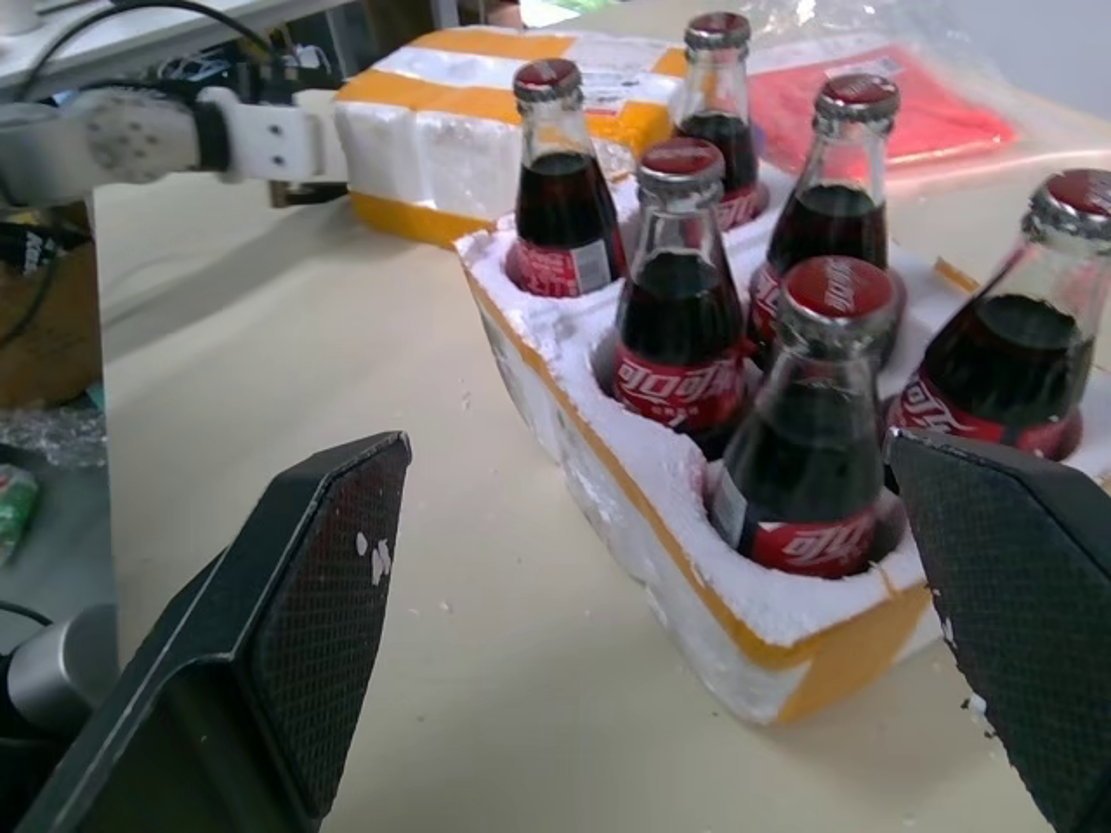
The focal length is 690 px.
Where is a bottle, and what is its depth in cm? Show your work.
Pixel: (681, 316)
Edges: (620, 299), (738, 299)
Size in the image = 738 − 620 = 118 px
Real size ≈ 4.3 cm
Depth = focal length × real size / size in the image = 690 × 4.3 / 118 = 25.1 cm
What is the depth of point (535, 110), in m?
0.276
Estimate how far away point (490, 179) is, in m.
0.443
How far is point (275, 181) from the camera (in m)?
0.539
